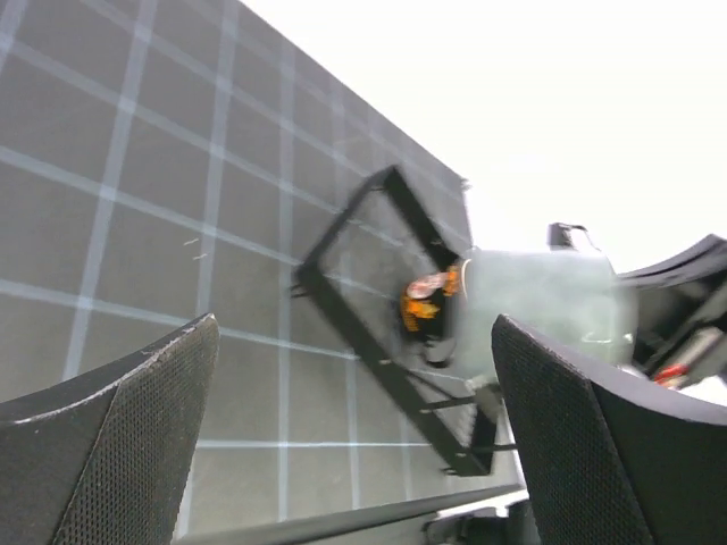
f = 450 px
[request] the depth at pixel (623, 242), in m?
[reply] 0.868 metres.
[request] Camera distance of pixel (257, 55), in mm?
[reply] 644 millimetres.
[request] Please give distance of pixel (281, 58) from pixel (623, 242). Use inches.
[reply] 28.2 inches.
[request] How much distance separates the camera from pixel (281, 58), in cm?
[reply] 68.8 centimetres.
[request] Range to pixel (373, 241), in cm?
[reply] 71.0 centimetres.
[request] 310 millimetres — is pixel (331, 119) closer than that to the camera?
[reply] No.
